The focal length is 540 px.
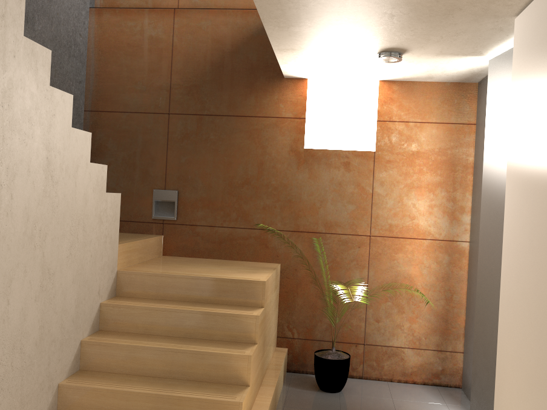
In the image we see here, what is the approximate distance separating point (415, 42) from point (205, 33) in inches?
79.7

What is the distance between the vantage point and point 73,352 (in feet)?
10.4

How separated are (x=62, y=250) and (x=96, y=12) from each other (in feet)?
8.94

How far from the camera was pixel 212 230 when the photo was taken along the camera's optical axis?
4.69m

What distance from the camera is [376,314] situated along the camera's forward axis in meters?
4.54

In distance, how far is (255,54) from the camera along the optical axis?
4.63 m

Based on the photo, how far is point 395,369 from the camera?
4.52 m

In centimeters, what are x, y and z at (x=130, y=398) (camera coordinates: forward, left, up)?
(296, 79, -106)

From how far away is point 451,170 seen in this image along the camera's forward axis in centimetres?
446

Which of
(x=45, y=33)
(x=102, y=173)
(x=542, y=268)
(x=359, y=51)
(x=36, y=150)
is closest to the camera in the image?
(x=542, y=268)

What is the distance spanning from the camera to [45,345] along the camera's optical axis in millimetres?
2842

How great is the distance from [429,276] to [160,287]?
87.3 inches

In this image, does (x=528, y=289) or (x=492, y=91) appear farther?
(x=492, y=91)

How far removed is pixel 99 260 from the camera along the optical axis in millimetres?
3451

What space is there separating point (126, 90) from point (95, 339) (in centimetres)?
238

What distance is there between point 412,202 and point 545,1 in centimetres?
225

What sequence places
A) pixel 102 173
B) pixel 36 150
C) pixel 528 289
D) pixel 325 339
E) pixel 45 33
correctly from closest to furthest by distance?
pixel 528 289, pixel 36 150, pixel 102 173, pixel 45 33, pixel 325 339

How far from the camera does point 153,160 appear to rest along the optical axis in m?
4.74

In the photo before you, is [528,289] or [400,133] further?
[400,133]

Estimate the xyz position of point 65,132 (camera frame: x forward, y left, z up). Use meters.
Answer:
(2.92, 1.14, 0.40)

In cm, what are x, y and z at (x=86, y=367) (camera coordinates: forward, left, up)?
(325, 113, -99)

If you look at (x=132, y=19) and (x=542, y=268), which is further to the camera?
(x=132, y=19)

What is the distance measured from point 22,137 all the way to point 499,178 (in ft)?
9.07
